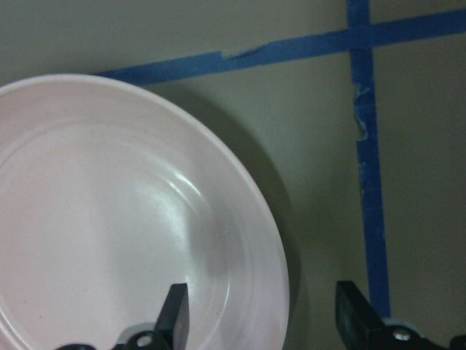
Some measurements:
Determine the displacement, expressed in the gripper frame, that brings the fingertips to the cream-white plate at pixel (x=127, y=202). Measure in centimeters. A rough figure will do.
7 centimetres to the left; 4 centimetres up; 3 centimetres forward.
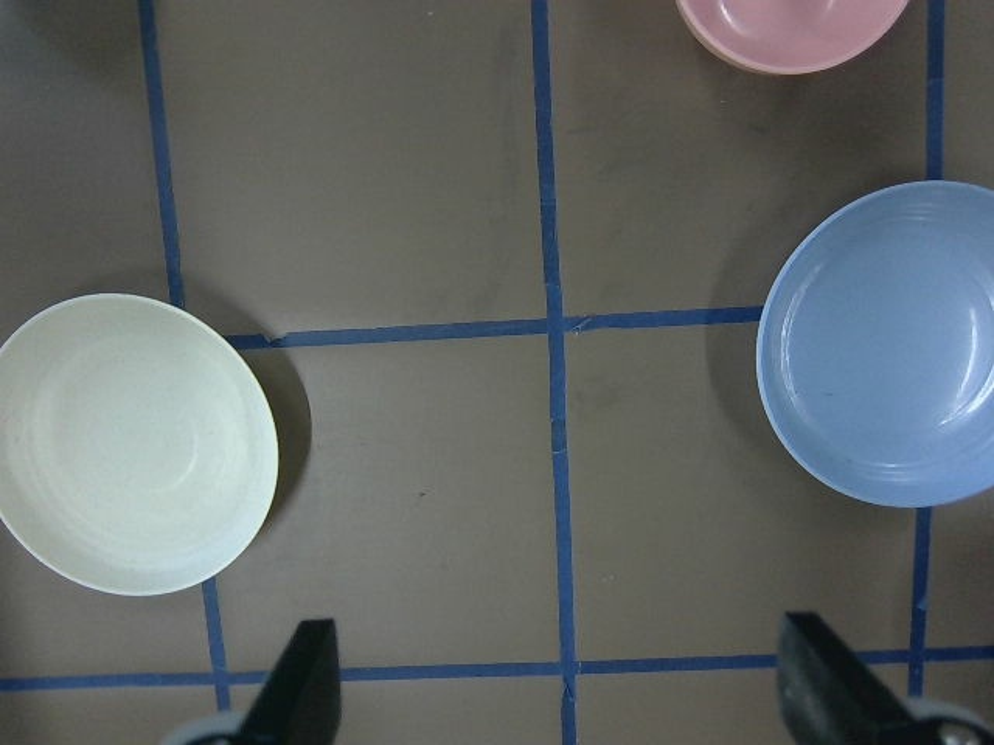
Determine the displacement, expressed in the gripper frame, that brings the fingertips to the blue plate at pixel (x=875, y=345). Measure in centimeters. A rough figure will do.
23 centimetres to the right; 4 centimetres up; 31 centimetres forward.
